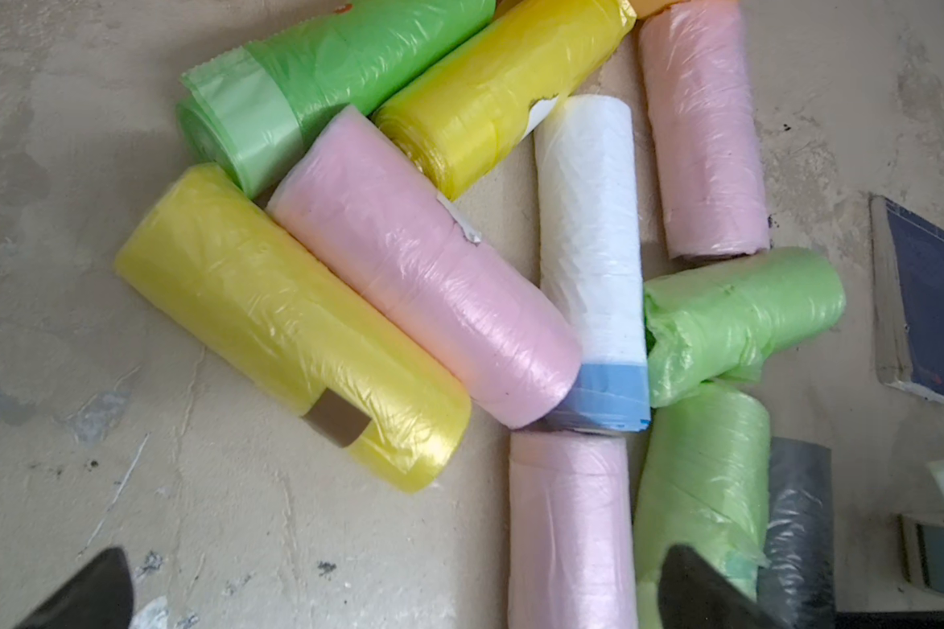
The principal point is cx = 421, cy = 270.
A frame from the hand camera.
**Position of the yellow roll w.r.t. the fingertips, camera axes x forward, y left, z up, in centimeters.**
(7.8, 3.6, 3.0)

